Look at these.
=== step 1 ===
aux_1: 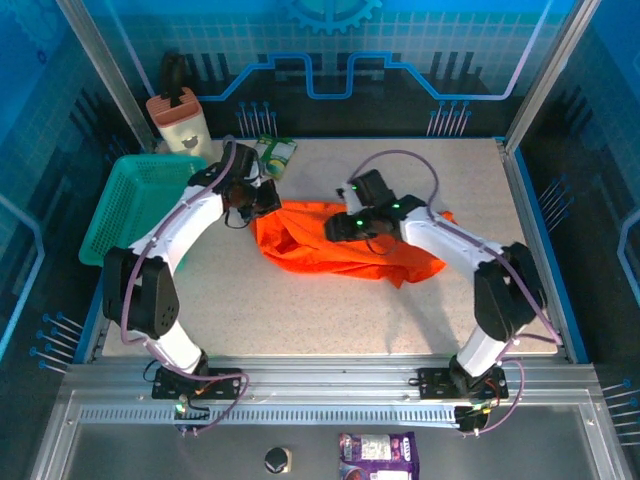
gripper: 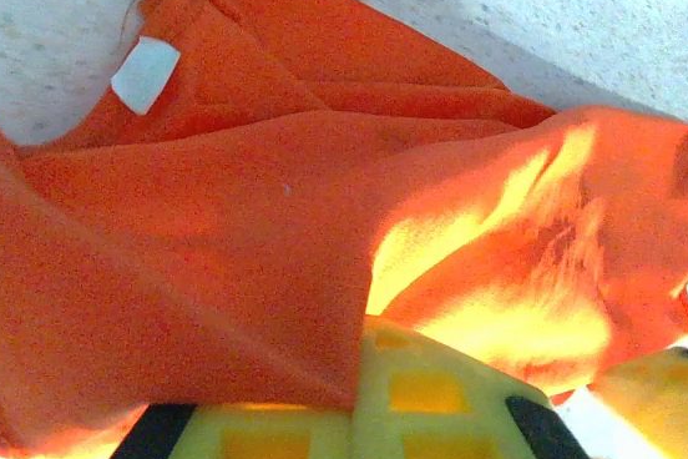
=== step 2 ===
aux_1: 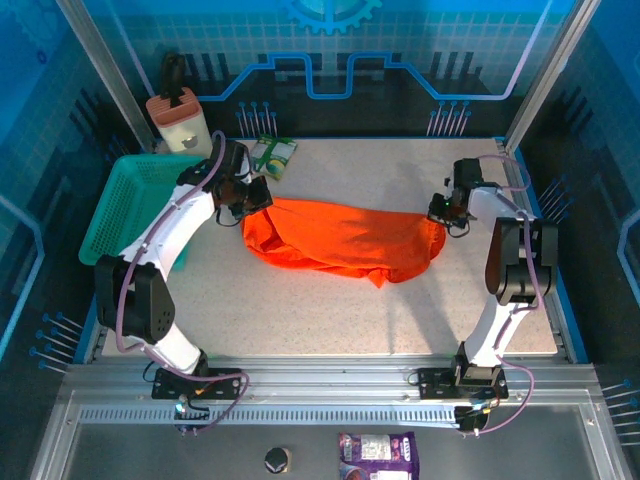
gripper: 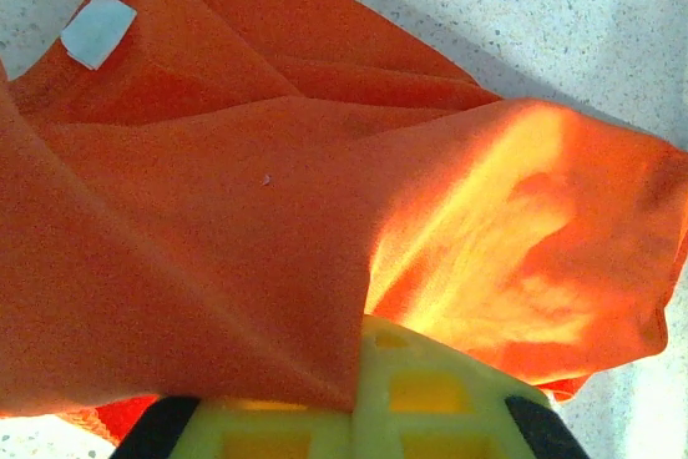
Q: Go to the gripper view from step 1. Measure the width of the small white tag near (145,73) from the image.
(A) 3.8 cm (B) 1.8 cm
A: (B) 1.8 cm
